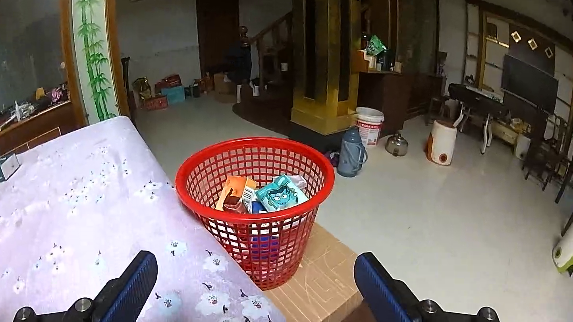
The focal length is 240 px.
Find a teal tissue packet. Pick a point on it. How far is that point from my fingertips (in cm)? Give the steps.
Where the fingertips would meet: at (258, 250), depth ~ 12.9 cm
Teal tissue packet: at (279, 195), depth ~ 34.1 cm
Forward = object depth - fingertip depth = 34.1 - 12.9 = 21.2 cm
Right of the fingertips ~ 3.1 cm
Down from the fingertips ~ -2.0 cm
Total distance = sqrt(forward**2 + right**2 + down**2) = sqrt(21.2**2 + 3.1**2 + (-2.0)**2) = 21.5 cm
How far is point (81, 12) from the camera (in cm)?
80.6
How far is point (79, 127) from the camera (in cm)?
101.1
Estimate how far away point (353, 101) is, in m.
2.02
